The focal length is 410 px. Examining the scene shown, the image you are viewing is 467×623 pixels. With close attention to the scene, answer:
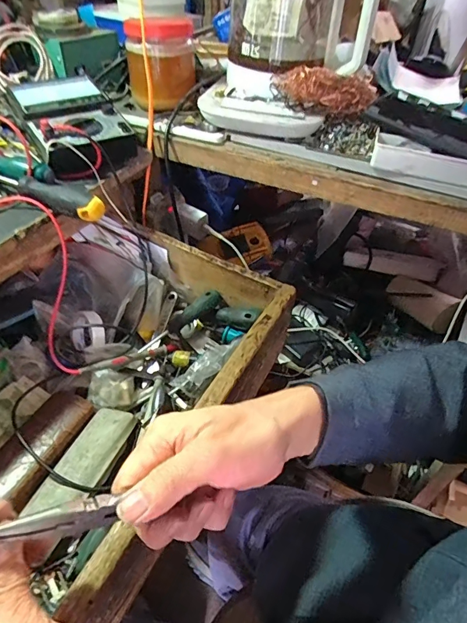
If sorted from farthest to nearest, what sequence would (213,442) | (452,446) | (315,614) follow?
(315,614) > (452,446) > (213,442)

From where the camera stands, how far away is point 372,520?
45.7 centimetres

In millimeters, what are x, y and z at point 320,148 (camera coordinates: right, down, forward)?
(109, -205, 514)

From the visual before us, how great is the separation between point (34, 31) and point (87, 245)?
32.0cm

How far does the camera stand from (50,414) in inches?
17.38

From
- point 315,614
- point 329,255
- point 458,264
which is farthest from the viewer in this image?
point 329,255

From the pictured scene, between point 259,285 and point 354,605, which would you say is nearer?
point 354,605

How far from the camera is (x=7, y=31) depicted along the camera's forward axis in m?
0.56

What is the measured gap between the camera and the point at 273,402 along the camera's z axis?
30.1cm

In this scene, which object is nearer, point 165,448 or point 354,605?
point 165,448

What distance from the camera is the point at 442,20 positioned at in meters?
1.48

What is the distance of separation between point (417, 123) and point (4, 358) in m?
0.60

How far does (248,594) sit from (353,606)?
6.13 inches

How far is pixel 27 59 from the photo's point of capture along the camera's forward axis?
618 millimetres

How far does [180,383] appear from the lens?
45.5 cm

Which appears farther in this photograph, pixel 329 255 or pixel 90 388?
pixel 329 255

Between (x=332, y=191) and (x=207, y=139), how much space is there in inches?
7.12

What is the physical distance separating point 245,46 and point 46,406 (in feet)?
1.64

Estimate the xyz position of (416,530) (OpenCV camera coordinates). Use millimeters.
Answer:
(182, 219, 409)

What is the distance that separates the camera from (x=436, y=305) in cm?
71.9

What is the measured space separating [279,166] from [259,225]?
1.300 feet

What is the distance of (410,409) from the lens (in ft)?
1.09

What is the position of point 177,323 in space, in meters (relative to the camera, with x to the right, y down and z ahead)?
(-0.072, 0.015, 0.523)
